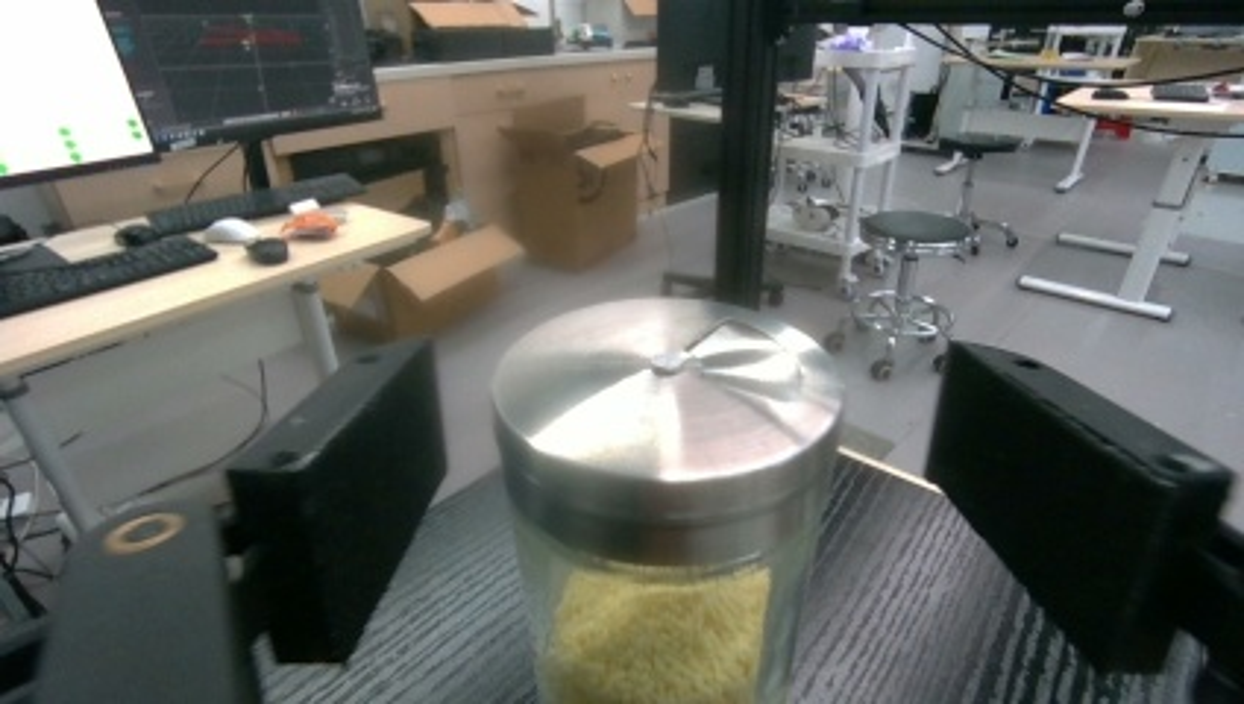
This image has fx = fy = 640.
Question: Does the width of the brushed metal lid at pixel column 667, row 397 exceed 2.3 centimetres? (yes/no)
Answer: Yes

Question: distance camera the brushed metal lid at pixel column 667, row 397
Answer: 0.082 metres

